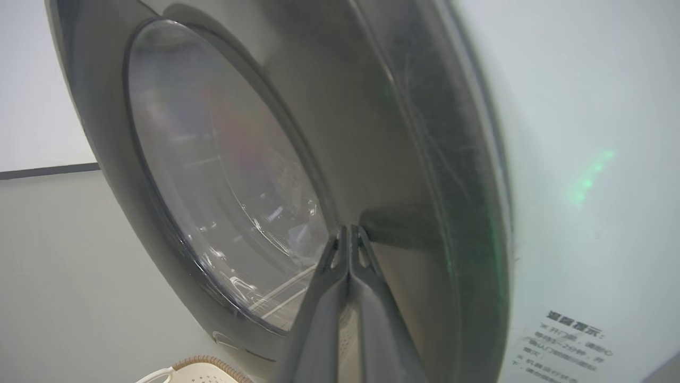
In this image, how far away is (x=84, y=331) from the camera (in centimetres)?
56.0

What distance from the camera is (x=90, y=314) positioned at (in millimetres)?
586

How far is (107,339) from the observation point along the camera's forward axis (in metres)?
0.56

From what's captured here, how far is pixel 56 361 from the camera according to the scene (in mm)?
494
